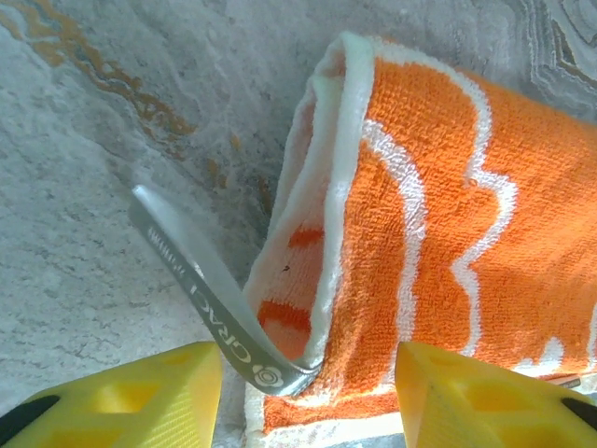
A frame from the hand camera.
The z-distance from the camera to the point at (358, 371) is ten centimetres.
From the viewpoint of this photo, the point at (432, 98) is nine centimetres away.
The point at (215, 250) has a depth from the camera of ten centimetres.
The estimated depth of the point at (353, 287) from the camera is nine centimetres.
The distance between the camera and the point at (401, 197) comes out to nine centimetres.
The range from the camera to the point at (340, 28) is ten centimetres.
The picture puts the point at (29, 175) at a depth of eight centimetres.
